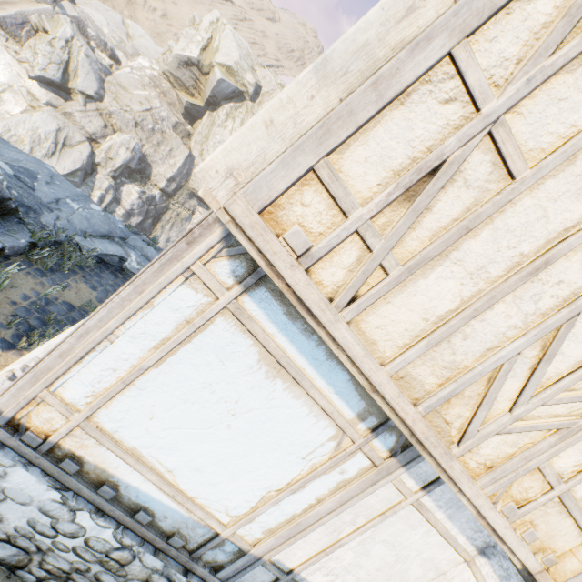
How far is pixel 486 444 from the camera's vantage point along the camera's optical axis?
231 centimetres

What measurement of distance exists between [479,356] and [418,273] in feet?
2.67

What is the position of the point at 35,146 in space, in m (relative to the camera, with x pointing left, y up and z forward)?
(17.76, 10.00, 20.19)

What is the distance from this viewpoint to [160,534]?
3.13m

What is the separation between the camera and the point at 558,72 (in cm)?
159

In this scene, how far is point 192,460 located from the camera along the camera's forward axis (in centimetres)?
289

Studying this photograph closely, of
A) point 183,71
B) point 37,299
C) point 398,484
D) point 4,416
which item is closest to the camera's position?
point 4,416

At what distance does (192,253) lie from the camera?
7.48 feet

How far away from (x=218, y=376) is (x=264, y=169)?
1844 millimetres

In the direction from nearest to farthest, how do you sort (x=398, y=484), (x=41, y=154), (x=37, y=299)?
(x=398, y=484) < (x=37, y=299) < (x=41, y=154)

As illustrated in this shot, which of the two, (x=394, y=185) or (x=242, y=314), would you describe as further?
(x=242, y=314)

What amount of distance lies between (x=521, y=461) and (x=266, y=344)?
7.42 feet

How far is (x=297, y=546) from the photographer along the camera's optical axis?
334 cm

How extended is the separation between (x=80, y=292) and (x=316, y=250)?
6.29m

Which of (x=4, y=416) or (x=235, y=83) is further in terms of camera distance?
(x=235, y=83)

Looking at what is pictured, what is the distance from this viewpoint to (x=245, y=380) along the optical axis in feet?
8.79

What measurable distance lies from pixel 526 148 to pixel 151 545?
4771mm

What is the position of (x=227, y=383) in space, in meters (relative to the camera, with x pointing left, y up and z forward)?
(0.58, -0.85, 2.67)

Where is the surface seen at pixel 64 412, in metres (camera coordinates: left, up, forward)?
(2.03, -1.09, 2.61)

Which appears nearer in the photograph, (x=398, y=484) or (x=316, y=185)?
(x=316, y=185)

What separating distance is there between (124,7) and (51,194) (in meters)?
53.0

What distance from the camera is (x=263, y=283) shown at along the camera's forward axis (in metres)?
2.43

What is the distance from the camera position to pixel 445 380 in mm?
2115
